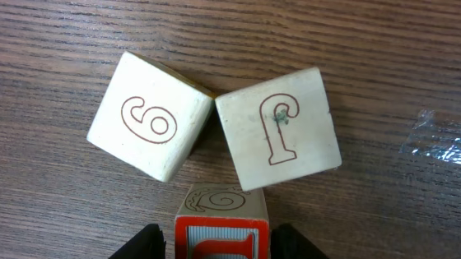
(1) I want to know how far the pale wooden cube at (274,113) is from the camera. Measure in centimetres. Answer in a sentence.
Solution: The depth of the pale wooden cube at (274,113) is 7.5 centimeters.
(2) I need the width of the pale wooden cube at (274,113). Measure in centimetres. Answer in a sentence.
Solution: Width-wise, the pale wooden cube at (274,113) comes in at 3.0 centimeters.
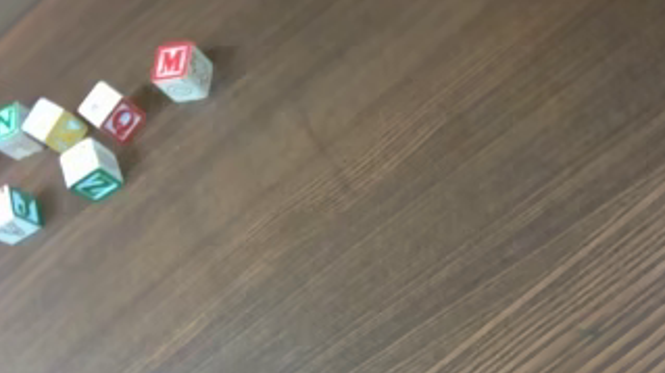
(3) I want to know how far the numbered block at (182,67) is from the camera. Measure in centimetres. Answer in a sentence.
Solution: The depth of the numbered block at (182,67) is 48.4 centimeters.
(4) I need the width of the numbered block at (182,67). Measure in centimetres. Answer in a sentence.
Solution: Width-wise, the numbered block at (182,67) comes in at 4.1 centimeters.
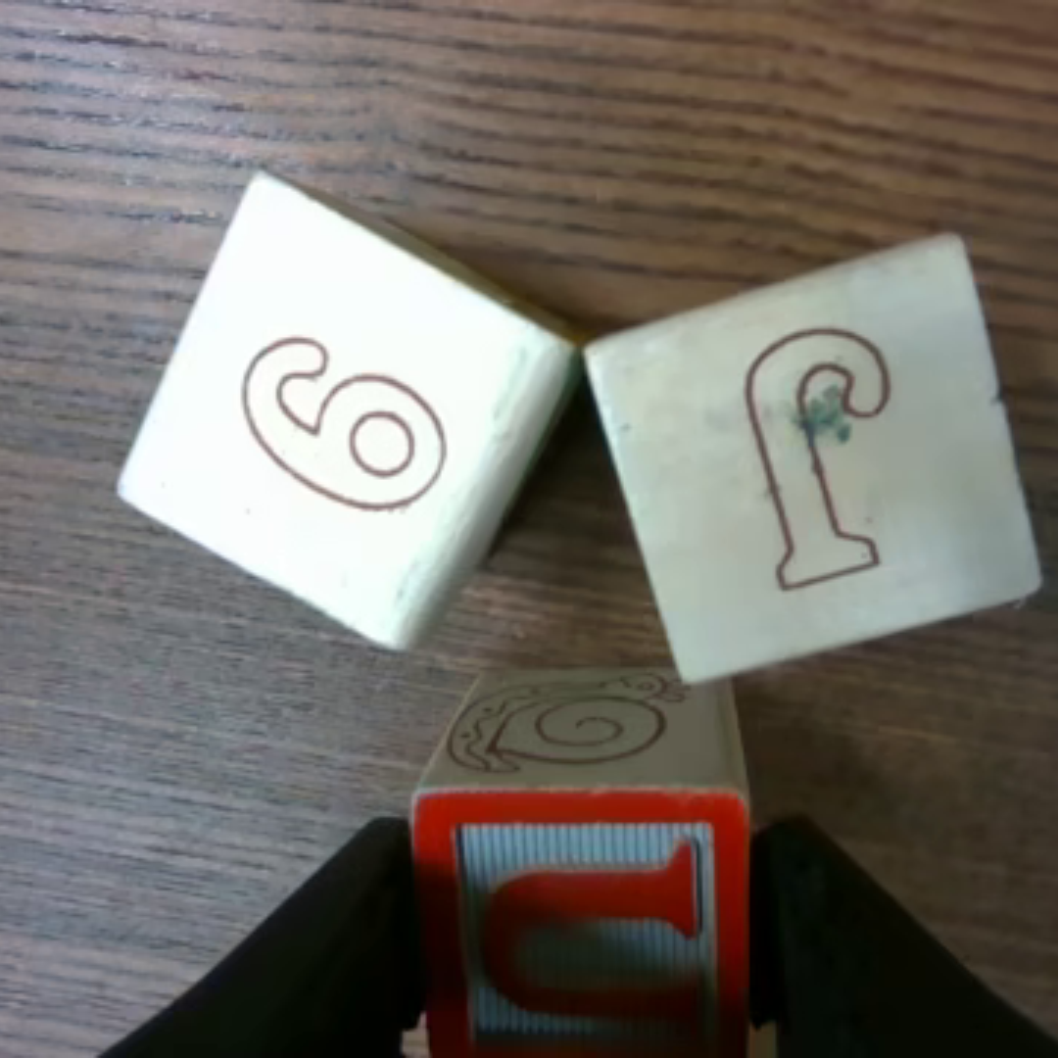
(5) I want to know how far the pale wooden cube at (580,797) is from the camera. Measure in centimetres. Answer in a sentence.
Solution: The depth of the pale wooden cube at (580,797) is 7.9 centimeters.
